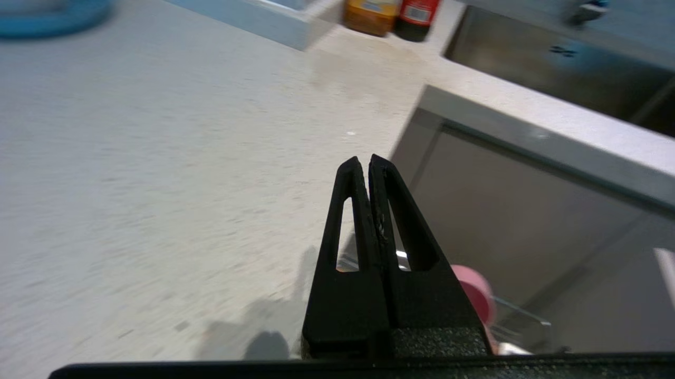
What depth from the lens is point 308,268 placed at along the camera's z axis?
0.760 ft

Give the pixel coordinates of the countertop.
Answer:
[158,158]

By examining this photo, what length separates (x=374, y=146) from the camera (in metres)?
0.331

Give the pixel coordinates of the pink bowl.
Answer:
(473,291)
